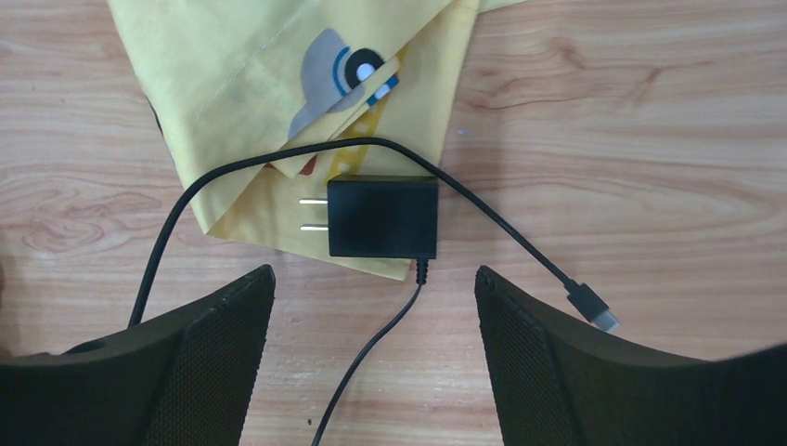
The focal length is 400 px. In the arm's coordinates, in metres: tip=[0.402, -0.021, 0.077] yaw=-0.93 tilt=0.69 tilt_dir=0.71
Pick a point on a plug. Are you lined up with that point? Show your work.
Plug: pixel (380, 227)
Spot straight below the gripper: (381, 248)
Offset right in the image ≈ 0.001 m
Offset up in the image ≈ 0.011 m
Image right, in the arm's axes = (cos(yaw), sin(yaw)) = (cos(-0.93), sin(-0.93)) = (0.598, -0.802)
Image up, in the arm's axes = (-sin(yaw), cos(yaw)) = (0.802, 0.598)
Move = offset right × image right + offset up × image up = 0.001 × (0.598, -0.802) + 0.011 × (0.802, 0.598) = (0.009, 0.006) m
Goal = tip + move = (0.402, -0.021) + (0.009, 0.006) = (0.411, -0.015) m
Distance to move = √(0.009² + 0.006²) = 0.011 m
Lined up (within 0.02 m)? 0.011 < 0.02, so yes
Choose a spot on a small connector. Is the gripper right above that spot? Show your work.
Small connector: pixel (586, 301)
Spot straight below the gripper: (381, 248)
Offset right in the image ≈ 0.091 m
Offset up in the image ≈ -0.020 m
Image right, in the arm's axes = (cos(yaw), sin(yaw)) = (cos(-0.93), sin(-0.93)) = (0.598, -0.802)
Image up, in the arm's axes = (-sin(yaw), cos(yaw)) = (0.802, 0.598)
Move = offset right × image right + offset up × image up = 0.091 × (0.598, -0.802) + (-0.020) × (0.802, 0.598) = (0.038, -0.085) m
Goal = tip + move = (0.402, -0.021) + (0.038, -0.085) = (0.440, -0.106) m
Distance to move = √(0.038² + (-0.085)²) = 0.093 m
Lined up (within 0.02 m)? 0.093 ≥ 0.02, so no
